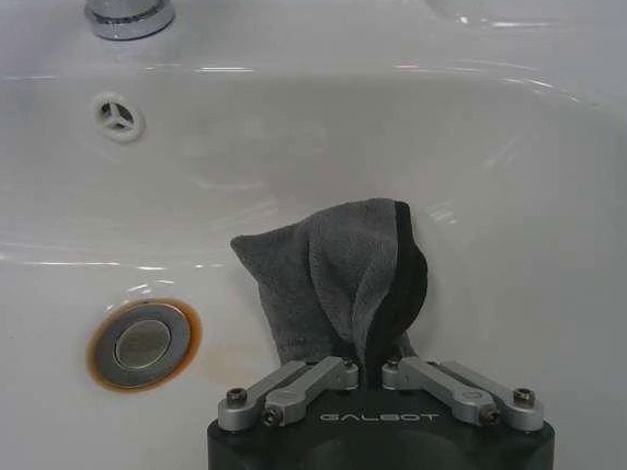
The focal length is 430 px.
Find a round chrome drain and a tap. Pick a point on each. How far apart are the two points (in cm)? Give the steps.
Round chrome drain: at (140, 348), depth ≈ 25.4 cm
Tap: at (123, 14), depth ≈ 23.6 cm
Gap in the image plane ≈ 19.1 cm
Depth gap = 25.4 - 23.6 = 1.8 cm
Distance = √(gap in the image plane² + depth gap²) = √(19.1² + 1.8²) = 19.2 cm
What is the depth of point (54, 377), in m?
0.25
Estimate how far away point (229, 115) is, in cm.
23.5
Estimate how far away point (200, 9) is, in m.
0.25
